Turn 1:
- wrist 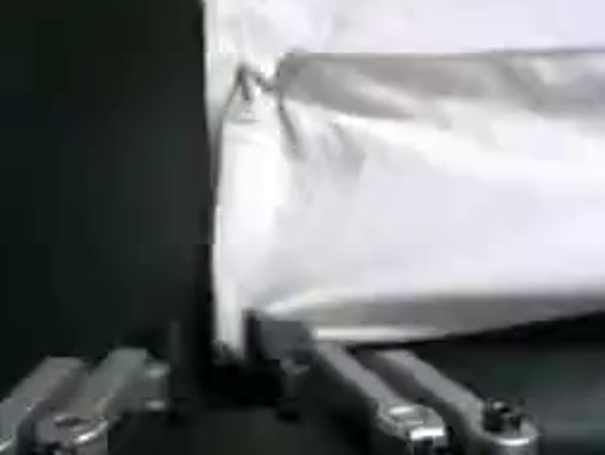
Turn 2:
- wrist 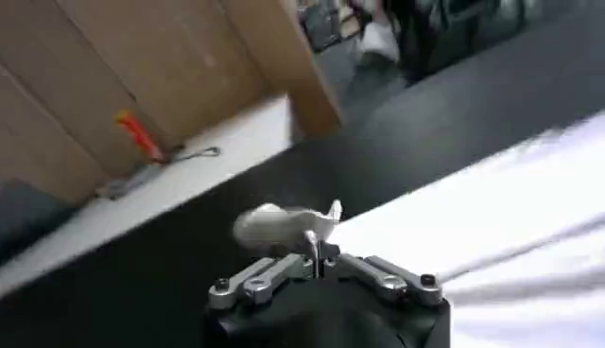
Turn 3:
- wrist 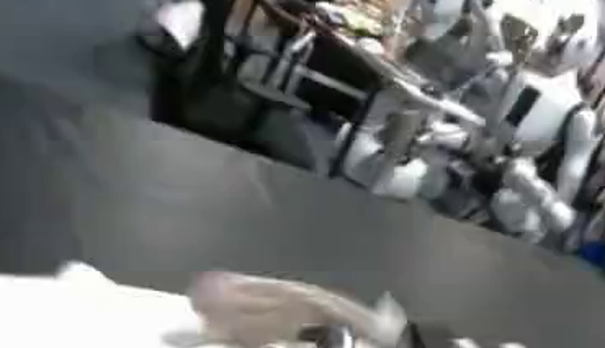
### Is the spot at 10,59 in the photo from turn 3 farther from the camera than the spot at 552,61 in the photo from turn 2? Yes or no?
yes

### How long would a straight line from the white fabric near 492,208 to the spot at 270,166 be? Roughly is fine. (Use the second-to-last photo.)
16 inches

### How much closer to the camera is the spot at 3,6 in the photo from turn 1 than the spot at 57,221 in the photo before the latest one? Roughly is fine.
30 inches

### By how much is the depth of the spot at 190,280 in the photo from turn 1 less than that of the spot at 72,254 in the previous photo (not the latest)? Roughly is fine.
22 inches

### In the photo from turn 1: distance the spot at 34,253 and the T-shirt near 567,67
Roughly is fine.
8 inches

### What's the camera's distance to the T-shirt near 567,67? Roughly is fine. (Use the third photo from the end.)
11 inches

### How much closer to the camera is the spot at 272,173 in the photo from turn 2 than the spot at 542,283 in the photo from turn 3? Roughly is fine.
4 inches

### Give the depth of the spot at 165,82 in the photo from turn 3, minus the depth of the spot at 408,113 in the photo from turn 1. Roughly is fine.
64 inches

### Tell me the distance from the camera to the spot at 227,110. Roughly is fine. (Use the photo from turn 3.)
67 inches

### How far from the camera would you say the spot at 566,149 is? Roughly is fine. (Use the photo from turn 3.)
76 inches

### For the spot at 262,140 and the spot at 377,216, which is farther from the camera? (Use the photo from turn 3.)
the spot at 262,140

